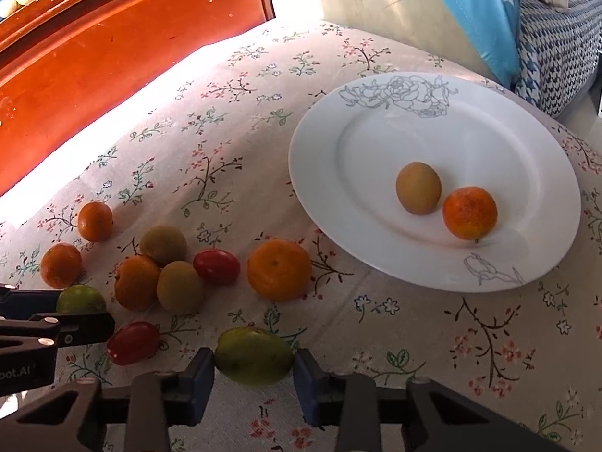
(1) After a left-right flip of the image, is the kiwi at 180,286 to the left or right of the orange at 276,265?
Solution: Right
(2) If the wrist rolled 180 degrees so the camera is upside down, would the orange at 276,265 show up to the right or left of the kiwi at 180,286?
Solution: Left
